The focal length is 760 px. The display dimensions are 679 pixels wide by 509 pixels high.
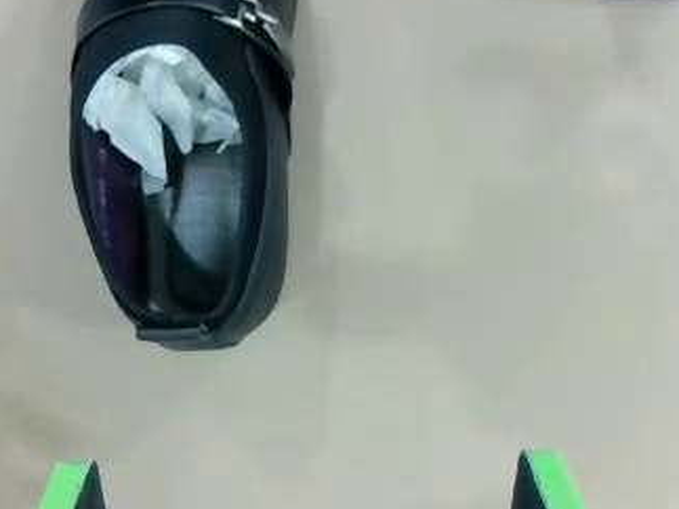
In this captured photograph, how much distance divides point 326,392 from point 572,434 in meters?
0.125

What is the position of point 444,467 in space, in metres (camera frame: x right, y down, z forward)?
(0.053, 0.105, 0.365)

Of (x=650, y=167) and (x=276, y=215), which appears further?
(x=650, y=167)

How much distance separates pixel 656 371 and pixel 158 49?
0.277 metres

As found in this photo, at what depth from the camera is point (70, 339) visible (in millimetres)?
359

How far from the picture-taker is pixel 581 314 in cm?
35.2

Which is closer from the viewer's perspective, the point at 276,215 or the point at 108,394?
the point at 276,215

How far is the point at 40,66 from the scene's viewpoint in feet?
1.110

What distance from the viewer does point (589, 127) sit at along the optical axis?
339 millimetres

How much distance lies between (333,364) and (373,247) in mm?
59

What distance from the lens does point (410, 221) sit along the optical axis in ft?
1.139

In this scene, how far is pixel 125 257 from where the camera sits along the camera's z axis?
0.887 ft

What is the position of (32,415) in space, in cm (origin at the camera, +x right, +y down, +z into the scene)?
(-15.8, 8.3, 36.5)

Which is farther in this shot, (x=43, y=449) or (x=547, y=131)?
(x=43, y=449)

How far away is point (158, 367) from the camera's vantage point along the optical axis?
36.0 cm

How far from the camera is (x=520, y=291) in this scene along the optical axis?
0.351m

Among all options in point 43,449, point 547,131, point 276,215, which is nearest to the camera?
point 276,215

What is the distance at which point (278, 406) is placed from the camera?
36.2 centimetres

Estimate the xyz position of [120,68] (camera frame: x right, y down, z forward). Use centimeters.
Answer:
(-7.4, -6.3, 24.7)

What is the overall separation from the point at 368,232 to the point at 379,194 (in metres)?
0.018

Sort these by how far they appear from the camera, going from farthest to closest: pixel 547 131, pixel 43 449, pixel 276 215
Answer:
pixel 43 449
pixel 547 131
pixel 276 215

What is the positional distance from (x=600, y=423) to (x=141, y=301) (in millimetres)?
232

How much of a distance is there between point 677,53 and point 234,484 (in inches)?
11.94
